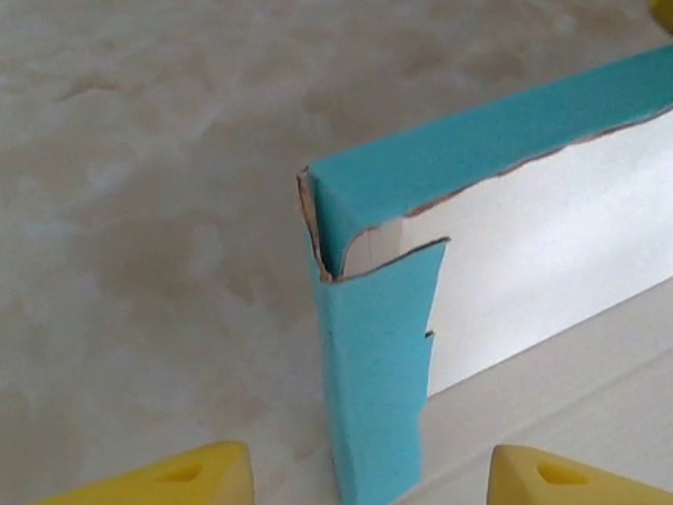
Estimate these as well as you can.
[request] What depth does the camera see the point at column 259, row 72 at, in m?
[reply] 0.307 meters
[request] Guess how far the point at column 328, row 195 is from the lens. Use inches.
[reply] 4.9 inches
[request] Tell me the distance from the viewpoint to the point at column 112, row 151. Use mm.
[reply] 279 millimeters
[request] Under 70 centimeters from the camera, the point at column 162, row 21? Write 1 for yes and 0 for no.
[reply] 1
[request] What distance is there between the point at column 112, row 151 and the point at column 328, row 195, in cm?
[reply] 18.6 centimeters
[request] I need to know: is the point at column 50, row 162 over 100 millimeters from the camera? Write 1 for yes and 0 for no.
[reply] 1
